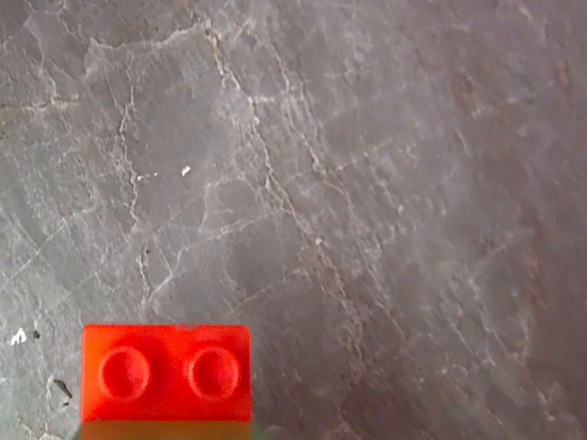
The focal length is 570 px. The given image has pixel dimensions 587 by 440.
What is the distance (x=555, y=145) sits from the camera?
0.253 m

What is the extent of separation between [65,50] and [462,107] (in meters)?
0.152

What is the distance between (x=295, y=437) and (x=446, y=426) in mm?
56

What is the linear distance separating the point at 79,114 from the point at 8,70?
29 millimetres

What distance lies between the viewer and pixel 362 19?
0.767 feet

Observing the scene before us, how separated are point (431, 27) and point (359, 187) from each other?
6.7cm

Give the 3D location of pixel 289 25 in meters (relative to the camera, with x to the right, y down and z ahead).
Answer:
(-0.004, -0.069, 0.224)

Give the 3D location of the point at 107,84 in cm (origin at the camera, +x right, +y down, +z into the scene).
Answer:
(-6.8, -4.6, 19.9)

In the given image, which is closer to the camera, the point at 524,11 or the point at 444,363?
the point at 444,363

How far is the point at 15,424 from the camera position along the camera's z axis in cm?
17.7

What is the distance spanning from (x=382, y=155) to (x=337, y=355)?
72 millimetres

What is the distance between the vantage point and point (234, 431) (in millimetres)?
96

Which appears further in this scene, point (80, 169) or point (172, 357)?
point (80, 169)

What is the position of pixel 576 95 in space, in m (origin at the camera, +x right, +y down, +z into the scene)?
(0.106, -0.046, 0.259)

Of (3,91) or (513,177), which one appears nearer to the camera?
(3,91)

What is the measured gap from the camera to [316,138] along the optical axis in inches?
8.75

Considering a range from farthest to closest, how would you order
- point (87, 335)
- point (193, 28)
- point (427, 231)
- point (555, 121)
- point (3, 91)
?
point (555, 121) → point (427, 231) → point (193, 28) → point (3, 91) → point (87, 335)

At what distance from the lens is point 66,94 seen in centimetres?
19.4

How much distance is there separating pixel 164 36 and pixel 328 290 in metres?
0.106

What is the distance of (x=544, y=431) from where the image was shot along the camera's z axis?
0.238 meters

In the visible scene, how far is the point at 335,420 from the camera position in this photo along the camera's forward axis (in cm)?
21.3

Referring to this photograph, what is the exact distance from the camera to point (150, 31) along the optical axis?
206 millimetres

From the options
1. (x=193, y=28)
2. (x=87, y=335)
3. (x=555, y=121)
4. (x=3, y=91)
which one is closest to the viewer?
(x=87, y=335)
